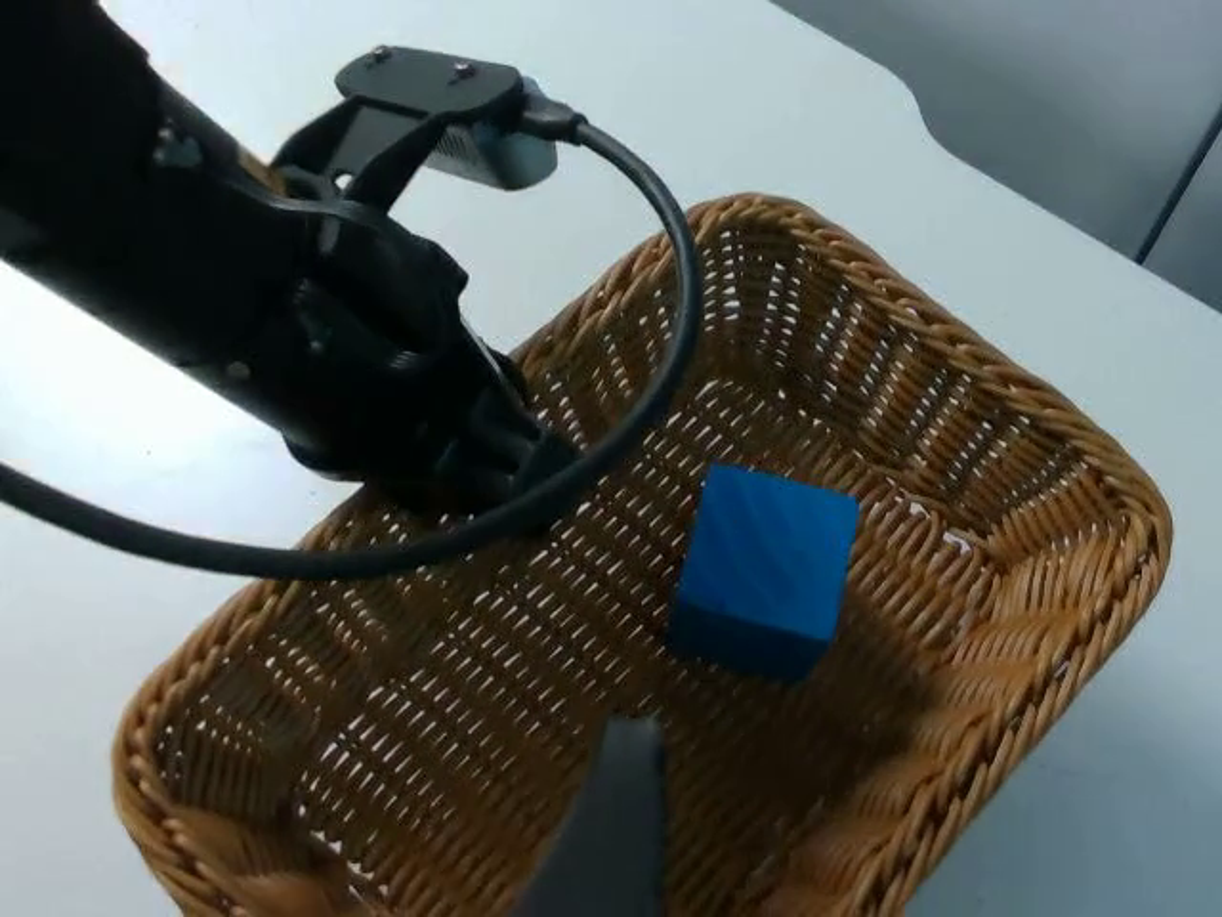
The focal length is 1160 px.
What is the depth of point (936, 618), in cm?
44.8
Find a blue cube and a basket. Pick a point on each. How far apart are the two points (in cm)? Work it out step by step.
Blue cube: pixel (766, 568), depth ≈ 38.0 cm
Basket: pixel (350, 749), depth ≈ 41.2 cm
Gap in the image plane ≈ 15.7 cm
Depth gap = 41.2 - 38.0 = 3.2 cm
Distance = sqrt(gap in the image plane^2 + depth gap^2) = sqrt(15.7^2 + 3.2^2) = 16.0 cm
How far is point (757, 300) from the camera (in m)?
0.458
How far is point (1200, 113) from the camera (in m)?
0.558
